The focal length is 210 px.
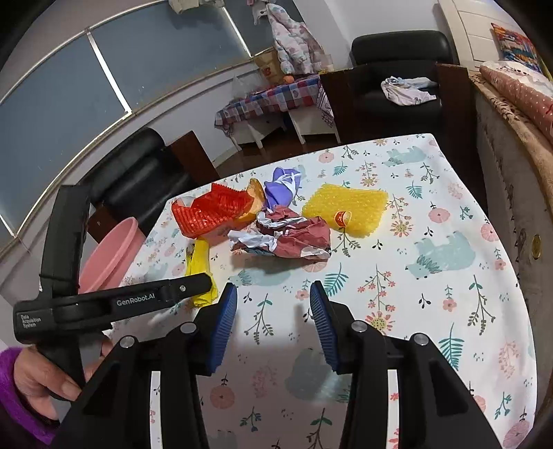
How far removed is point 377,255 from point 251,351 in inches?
4.94

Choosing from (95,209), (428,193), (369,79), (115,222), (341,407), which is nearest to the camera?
(341,407)

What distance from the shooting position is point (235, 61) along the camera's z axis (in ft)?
5.933

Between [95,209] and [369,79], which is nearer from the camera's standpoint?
[369,79]

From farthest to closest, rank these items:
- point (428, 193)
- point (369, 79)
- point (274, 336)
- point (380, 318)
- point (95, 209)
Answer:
1. point (95, 209)
2. point (369, 79)
3. point (428, 193)
4. point (274, 336)
5. point (380, 318)

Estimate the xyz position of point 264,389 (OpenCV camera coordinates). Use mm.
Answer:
(-7, 106, 117)

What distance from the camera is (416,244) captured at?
148mm

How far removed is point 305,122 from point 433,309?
1.635 m

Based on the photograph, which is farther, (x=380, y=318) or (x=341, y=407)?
(x=380, y=318)

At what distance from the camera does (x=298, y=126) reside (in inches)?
60.69

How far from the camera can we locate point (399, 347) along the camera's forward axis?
0.066m

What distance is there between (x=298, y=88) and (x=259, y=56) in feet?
2.160

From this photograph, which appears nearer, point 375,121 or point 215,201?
point 215,201

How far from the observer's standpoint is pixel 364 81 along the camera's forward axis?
1034mm

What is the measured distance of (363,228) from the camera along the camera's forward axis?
175 mm

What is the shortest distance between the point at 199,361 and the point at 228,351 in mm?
101

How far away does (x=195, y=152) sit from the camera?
1194 millimetres

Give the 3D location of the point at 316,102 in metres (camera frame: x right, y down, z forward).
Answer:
(0.281, -0.886, 1.209)

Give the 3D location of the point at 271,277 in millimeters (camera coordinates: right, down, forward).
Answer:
(-3, 39, 190)

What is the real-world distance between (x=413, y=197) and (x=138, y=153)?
5.864 ft

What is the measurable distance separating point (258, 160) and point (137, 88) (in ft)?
4.452

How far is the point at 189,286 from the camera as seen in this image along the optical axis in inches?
6.46

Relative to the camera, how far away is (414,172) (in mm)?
206
